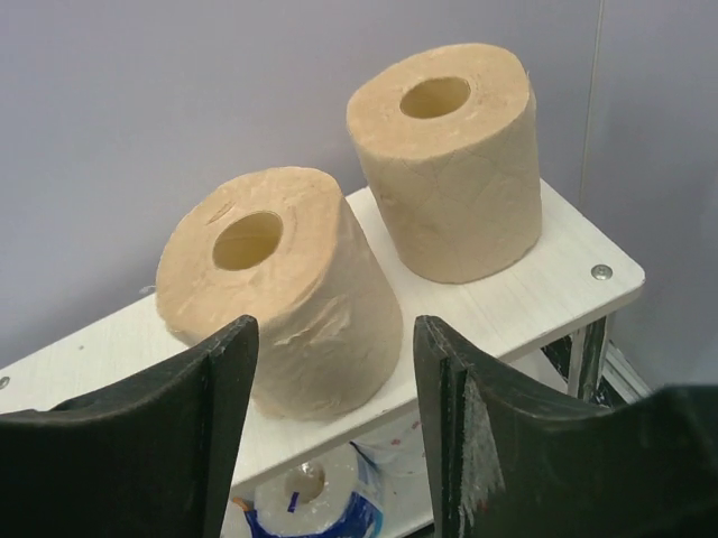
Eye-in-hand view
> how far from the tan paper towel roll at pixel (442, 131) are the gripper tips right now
About 13.1 cm straight-line.
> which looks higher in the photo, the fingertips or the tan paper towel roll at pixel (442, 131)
In the photo, the tan paper towel roll at pixel (442, 131) appears higher than the fingertips.
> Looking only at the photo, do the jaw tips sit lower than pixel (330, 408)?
No.
